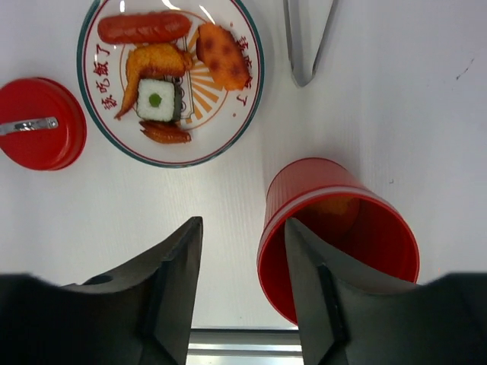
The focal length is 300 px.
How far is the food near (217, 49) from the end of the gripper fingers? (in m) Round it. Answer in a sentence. The distance separating the food near (217, 49) from the fingertips is 0.21 meters.
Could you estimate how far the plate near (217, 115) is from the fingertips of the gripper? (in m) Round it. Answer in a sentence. Distance from the claw tips to the plate near (217, 115) is estimated at 0.20 meters.
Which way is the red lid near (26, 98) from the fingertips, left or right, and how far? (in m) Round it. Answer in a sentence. The TCP must translate sideways to align with the red lid near (26, 98), by 0.24 meters left.
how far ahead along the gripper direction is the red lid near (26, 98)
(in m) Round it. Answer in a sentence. Measured along the approach axis, the fingertips are short of the red lid near (26, 98) by 0.21 meters.
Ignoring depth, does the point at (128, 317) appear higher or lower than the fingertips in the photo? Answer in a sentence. In the photo, the point at (128, 317) appears lower than the fingertips.
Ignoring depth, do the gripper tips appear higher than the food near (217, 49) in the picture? No.
